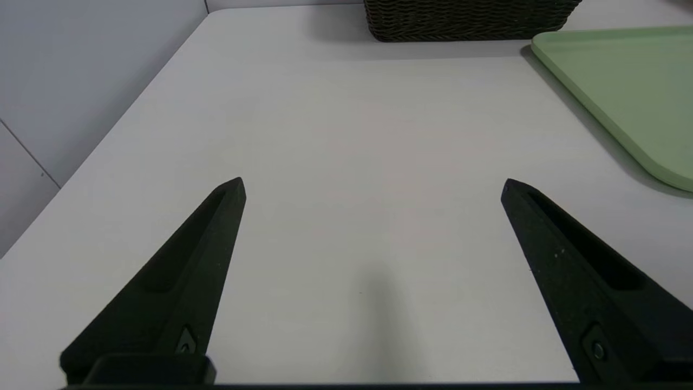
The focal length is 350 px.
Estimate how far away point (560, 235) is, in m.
0.09
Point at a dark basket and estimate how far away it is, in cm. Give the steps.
Location: (403, 19)
Endpoints: (367, 20), (566, 20)
Apparent size = 566 - 367 = 199 px
Real size ≈ 23.5 cm
Distance from the camera = focal length * real size / apparent size = 350 * 23.5 / 199 = 41.3 cm
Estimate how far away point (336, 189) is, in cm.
25.3
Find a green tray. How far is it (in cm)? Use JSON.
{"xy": [624, 68], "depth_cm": 36.1}
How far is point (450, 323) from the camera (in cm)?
17.9
